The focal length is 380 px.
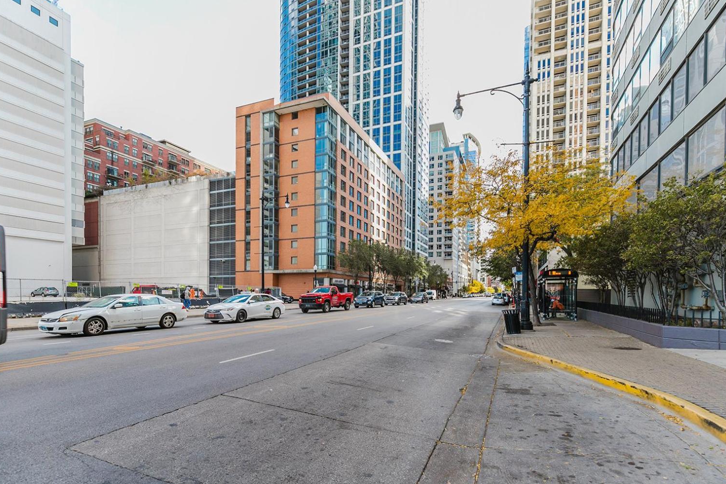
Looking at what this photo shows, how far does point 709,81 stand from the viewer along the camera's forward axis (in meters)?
12.8

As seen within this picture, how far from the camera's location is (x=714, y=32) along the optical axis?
12651 millimetres

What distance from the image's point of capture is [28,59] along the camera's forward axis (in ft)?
179

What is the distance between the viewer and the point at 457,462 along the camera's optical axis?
12.6 ft

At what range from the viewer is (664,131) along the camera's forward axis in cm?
1672

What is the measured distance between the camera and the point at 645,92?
19.3 metres

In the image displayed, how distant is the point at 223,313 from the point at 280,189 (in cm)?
4538

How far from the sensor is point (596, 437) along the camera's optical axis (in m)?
4.51

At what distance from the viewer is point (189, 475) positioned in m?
3.41

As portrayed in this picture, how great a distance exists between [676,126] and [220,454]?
63.9ft

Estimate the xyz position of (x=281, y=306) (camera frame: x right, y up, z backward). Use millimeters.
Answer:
(-4800, -3802, -22390)

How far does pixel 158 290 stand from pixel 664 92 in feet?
127

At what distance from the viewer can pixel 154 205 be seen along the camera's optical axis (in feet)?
239

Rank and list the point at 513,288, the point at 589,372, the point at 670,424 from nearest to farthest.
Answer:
the point at 670,424 → the point at 589,372 → the point at 513,288

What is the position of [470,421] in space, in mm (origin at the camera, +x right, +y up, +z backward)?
(1439, -2406, -5091)

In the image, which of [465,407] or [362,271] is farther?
[362,271]

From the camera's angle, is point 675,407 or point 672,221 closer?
point 675,407

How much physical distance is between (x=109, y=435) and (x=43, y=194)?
69079mm

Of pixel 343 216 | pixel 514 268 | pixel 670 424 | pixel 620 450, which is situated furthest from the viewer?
pixel 343 216

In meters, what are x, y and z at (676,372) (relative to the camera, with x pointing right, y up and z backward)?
(6.09, -2.52, -7.35)

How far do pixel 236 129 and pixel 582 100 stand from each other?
6447cm

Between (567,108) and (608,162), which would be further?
(567,108)

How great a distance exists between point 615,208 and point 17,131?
7119 cm
